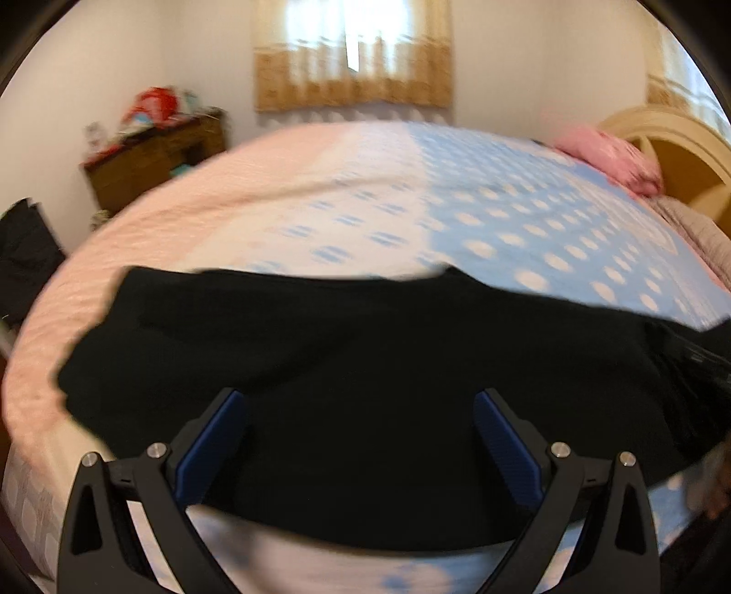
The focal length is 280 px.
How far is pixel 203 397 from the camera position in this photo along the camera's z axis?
0.121 metres

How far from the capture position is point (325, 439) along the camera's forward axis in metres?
0.114

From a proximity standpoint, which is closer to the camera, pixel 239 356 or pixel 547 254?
pixel 239 356

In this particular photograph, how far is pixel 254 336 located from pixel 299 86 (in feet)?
7.461

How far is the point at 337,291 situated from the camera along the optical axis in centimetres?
17.8

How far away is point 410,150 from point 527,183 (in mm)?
290

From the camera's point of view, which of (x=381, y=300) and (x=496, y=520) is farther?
(x=381, y=300)

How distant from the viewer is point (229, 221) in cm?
29.3

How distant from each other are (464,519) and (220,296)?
17.7 centimetres

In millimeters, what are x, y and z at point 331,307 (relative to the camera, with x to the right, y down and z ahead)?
(-15, -3, 167)

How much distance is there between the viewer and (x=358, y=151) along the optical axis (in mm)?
556

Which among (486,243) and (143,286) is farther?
(486,243)

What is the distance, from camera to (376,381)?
0.446 feet

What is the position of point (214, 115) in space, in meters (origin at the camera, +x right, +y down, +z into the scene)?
(-1.134, -1.576, 1.618)

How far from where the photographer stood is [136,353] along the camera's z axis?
127 mm

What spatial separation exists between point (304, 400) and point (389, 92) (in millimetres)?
2213

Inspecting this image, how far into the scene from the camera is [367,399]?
0.129 m

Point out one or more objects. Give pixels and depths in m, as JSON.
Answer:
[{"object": "bed", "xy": [503, 220], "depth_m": 0.297}, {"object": "black pants", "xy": [347, 379], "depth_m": 0.137}]
